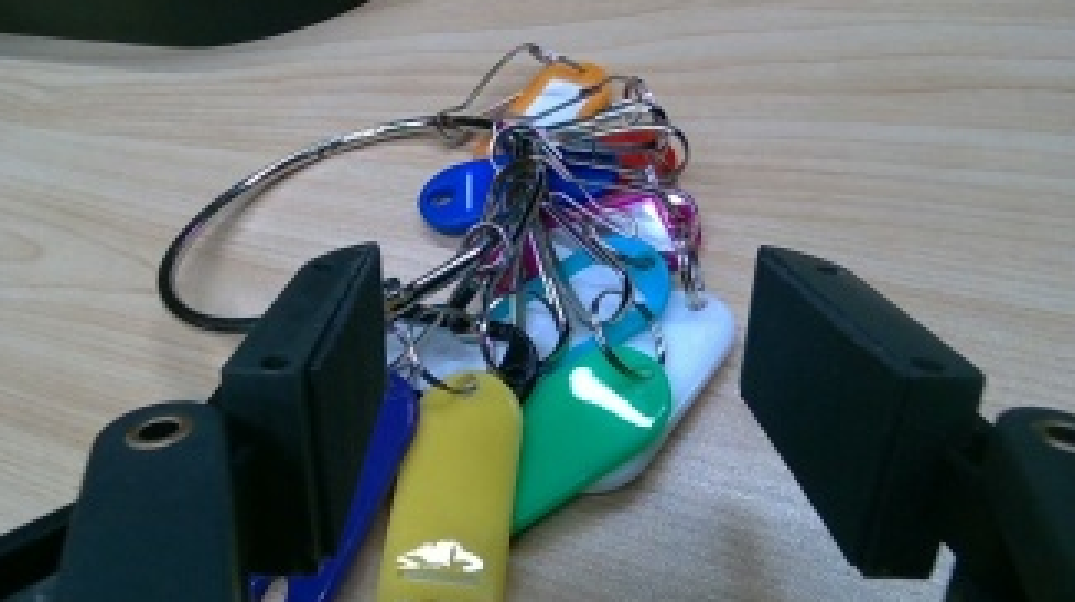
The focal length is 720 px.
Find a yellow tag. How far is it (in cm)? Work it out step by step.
Location: (444, 570)
Edge pixels: (390, 513), (508, 527)
Apparent size = √((508 - 390)² + (527 - 513)²) = 119 px
Real size ≈ 1.9 cm
Distance = focal length · real size / apparent size = 720 · 1.9 / 119 = 11.5 cm
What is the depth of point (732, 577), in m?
0.11
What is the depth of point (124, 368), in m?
0.16
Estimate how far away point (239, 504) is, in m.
0.06
